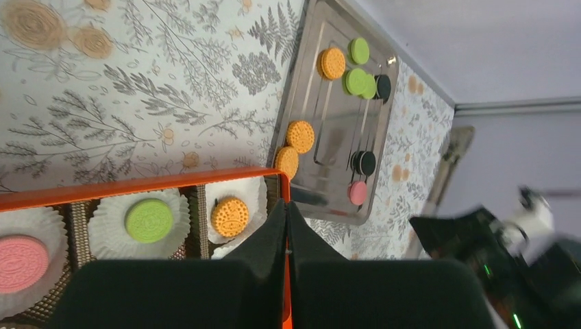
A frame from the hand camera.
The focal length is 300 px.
Query: Is the tan-orange cookie located at (x=231, y=215) too wide to fit in the gripper, which opens to 3 cm?
Result: yes
Query: The tan-orange cookie located at (x=231, y=215) is the destination. Which way should the tray located at (x=347, y=119) be pushed: left or right?
Result: left
Query: in this photo, which way does the pink cookie located at (x=22, y=250) have to slide to end up at the tray located at (x=347, y=119): right or left?
Result: right
Query: To get to the orange cookie located at (x=287, y=155) in this view, which way must the pink cookie located at (x=22, y=250) slide, left or right?
Result: right
Query: As the frame is displayed, does the tray located at (x=347, y=119) sit down or up from the pink cookie located at (x=22, y=250)?
Result: up
Query: Toward the pink cookie located at (x=22, y=250): does the orange cookie located at (x=287, y=155) go closer to the camera or farther from the camera?
Result: closer
Query: To put the tray located at (x=347, y=119) at the tan-orange cookie located at (x=231, y=215), which way in the frame must it move? Answer with up or down.
Result: down
